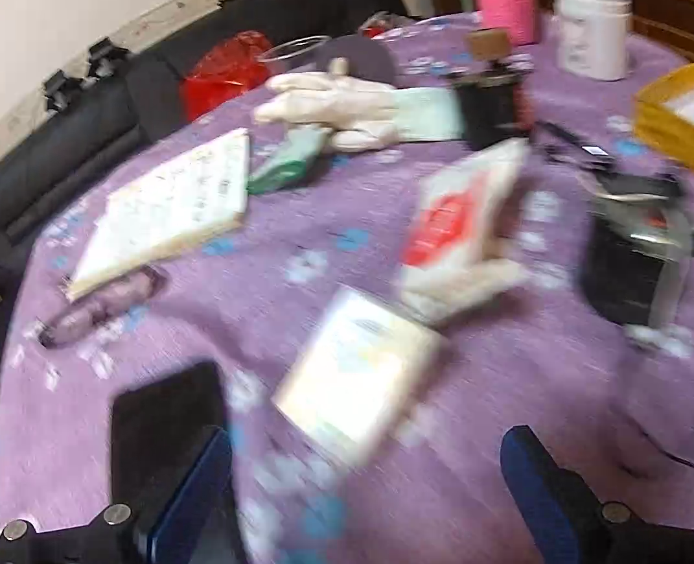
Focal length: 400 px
what is distance of the spot at pixel (652, 516) to the camera
Answer in inches. Leave out the unit. Answer: 4.1
Let me know the depth of the spot at pixel (565, 535). Answer in inches. Leave out the unit. Answer: 2.4
Which is at less depth: the spot at pixel (629, 263) or the spot at pixel (561, 211)? Answer: spot at pixel (629, 263)
Looking at this photo, what's the depth of the spot at pixel (104, 167), in inches? Leave out the unit. Answer: 43.4
Does the spot at pixel (207, 6) fall at a range of less than 70 inches from the camera? Answer yes or no. Answer: yes
Camera distance of the spot at pixel (204, 440), in inches? Leave out the unit. Answer: 3.9
What's the 3D distance the spot at pixel (204, 440) to the spot at pixel (652, 516), in inches? Leave out the unit. Answer: 6.7
Say how far the spot at pixel (207, 6) is from the spot at pixel (561, 211). Answer in inches. Leave out the unit. Answer: 62.1
